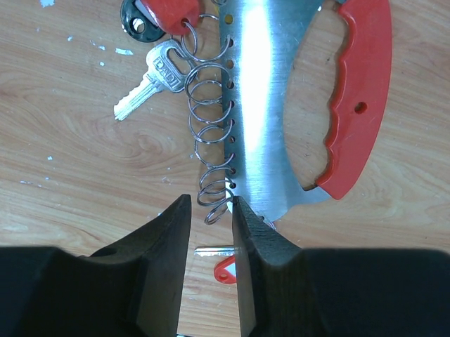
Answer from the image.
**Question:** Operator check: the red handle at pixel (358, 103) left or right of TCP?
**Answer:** right

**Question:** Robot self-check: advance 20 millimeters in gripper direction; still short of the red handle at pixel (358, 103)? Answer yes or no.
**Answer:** yes

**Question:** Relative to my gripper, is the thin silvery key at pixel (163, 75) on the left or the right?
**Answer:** left

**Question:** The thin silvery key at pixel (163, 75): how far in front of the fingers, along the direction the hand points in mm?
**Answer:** about 47 millimeters

